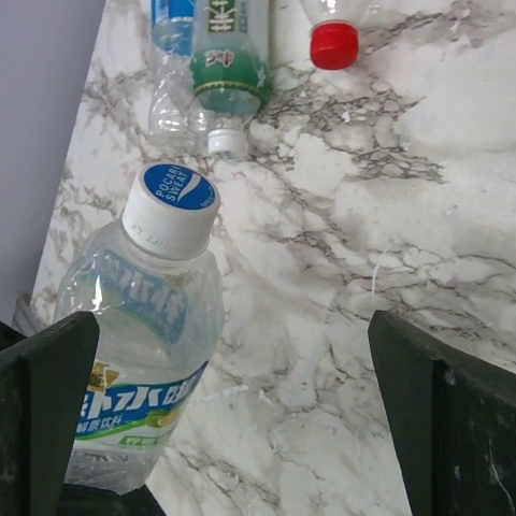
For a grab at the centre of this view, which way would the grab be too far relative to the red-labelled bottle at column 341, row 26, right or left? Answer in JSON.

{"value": "left"}

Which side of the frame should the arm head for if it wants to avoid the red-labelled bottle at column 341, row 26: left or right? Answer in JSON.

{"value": "left"}

